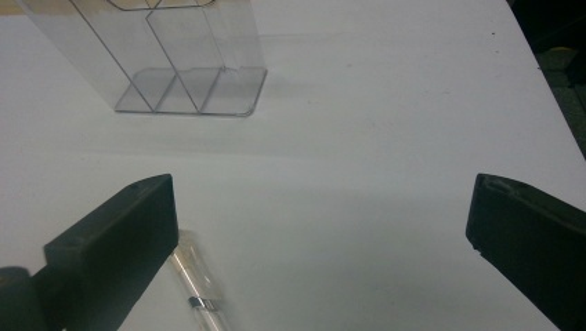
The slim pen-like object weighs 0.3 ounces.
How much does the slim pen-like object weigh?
0.3 ounces
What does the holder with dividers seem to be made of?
clear plastic
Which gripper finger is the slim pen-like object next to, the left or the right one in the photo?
the left one
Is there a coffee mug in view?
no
Is the camera closer to point 198,316 than to point 165,222?
No
